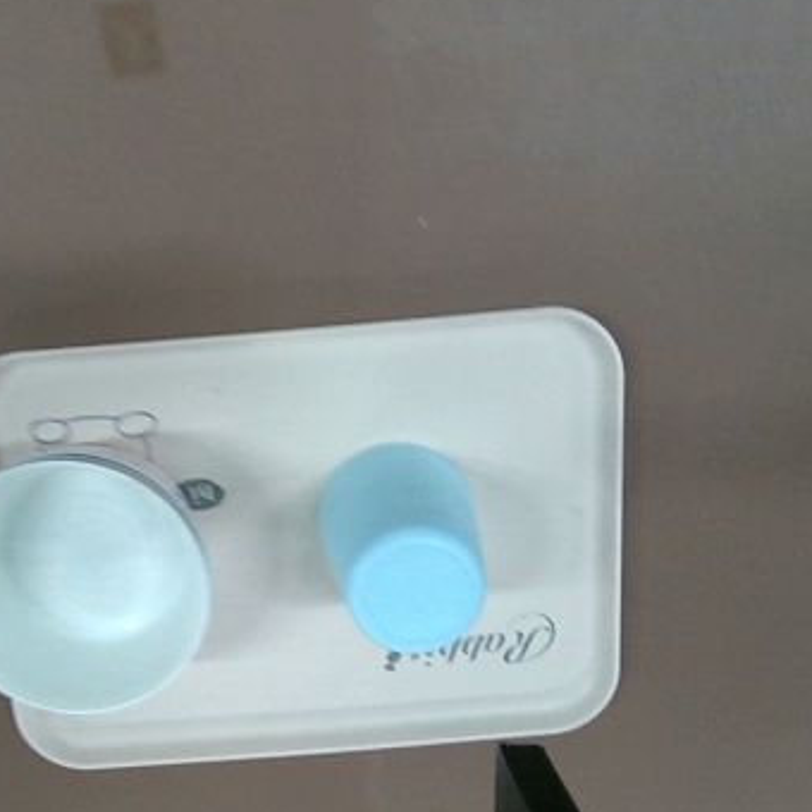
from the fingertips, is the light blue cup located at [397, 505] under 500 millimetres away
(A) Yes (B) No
(A) Yes
